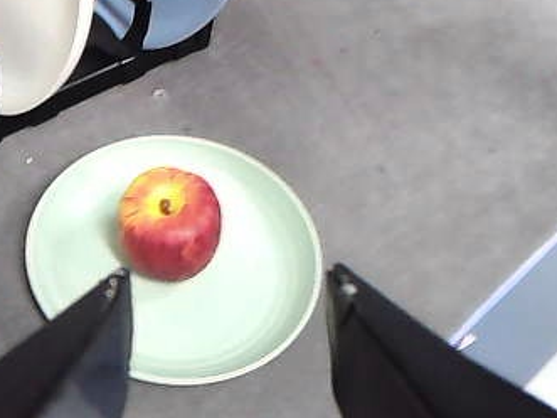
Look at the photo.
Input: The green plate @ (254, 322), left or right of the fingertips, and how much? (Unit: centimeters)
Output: right by 1.5 cm
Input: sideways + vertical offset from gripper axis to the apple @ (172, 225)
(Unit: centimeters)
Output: left by 3.8 cm; down by 15.1 cm
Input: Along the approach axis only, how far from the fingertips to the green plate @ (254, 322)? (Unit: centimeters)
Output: 33.2 cm
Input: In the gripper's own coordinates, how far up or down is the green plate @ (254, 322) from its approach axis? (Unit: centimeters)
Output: down by 22.5 cm
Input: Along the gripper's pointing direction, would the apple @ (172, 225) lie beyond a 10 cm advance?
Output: yes
